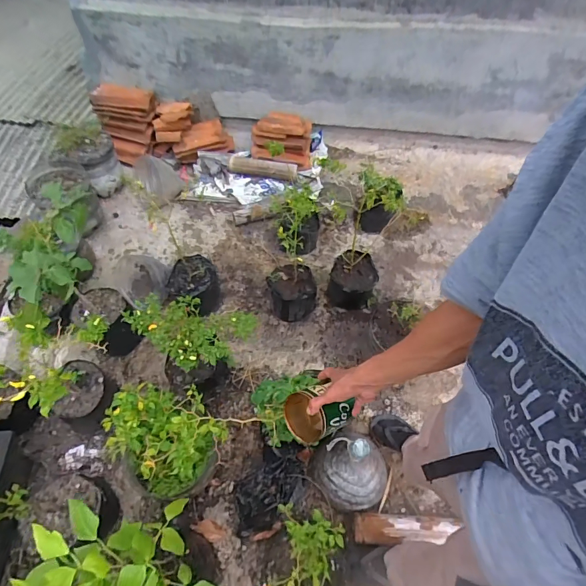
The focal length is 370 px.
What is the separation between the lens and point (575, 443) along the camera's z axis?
23.9cm

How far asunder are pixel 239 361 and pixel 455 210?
132.1cm

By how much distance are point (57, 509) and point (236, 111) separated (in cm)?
188.6

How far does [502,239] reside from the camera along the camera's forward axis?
288 mm

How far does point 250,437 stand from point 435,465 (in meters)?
0.853

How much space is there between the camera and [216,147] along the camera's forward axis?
1.997 m

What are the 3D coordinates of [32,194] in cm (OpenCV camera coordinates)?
(-106.0, -40.3, 151.3)

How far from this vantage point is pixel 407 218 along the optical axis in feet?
6.099

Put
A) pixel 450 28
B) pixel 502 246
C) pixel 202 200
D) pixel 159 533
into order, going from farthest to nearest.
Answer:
pixel 202 200 > pixel 450 28 > pixel 159 533 > pixel 502 246

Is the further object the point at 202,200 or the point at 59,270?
the point at 202,200

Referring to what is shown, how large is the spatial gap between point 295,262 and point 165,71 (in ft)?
3.745

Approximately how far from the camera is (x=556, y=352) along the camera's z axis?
9.90 inches

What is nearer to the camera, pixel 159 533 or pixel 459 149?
pixel 159 533

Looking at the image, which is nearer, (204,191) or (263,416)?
(263,416)

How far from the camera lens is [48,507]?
3.296 ft

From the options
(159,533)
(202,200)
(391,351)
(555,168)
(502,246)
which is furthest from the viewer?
(202,200)

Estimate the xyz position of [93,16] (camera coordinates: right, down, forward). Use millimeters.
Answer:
(-872, -1206, 1623)

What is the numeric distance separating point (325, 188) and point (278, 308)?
2.832 ft

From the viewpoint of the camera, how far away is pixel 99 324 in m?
0.826

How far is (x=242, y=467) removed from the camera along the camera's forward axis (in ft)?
3.991

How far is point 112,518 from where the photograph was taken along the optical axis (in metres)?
1.084

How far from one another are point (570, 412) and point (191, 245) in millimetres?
1628

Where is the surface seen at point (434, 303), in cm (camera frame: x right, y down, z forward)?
(63.3, 4.6, 166.2)
